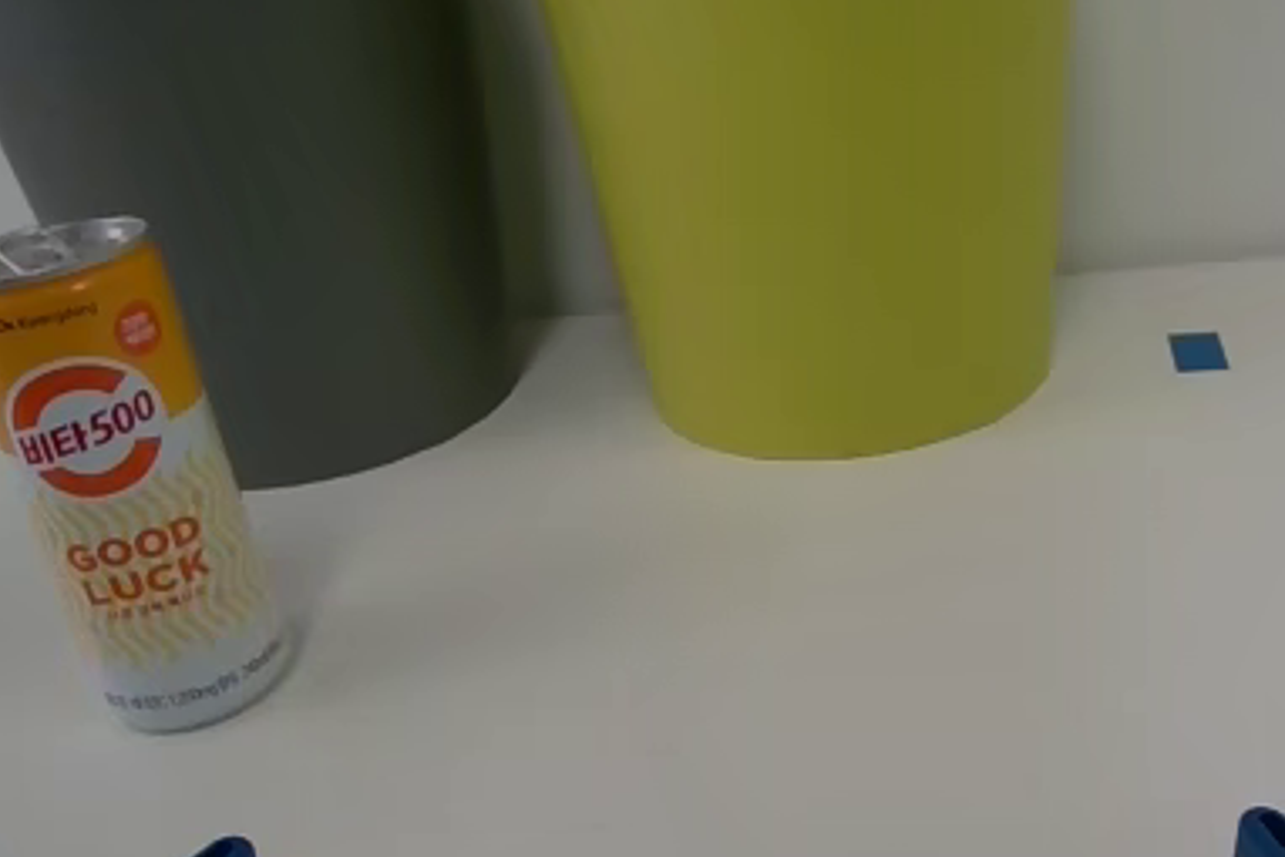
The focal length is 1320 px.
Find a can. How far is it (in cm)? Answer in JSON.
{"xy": [119, 472], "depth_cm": 33.1}
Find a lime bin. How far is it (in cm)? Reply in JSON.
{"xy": [822, 78], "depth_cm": 39.9}
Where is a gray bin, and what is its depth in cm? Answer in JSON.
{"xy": [267, 126], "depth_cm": 44.5}
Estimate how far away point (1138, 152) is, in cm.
57.6
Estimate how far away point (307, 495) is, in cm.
50.3
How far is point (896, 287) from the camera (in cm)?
43.6
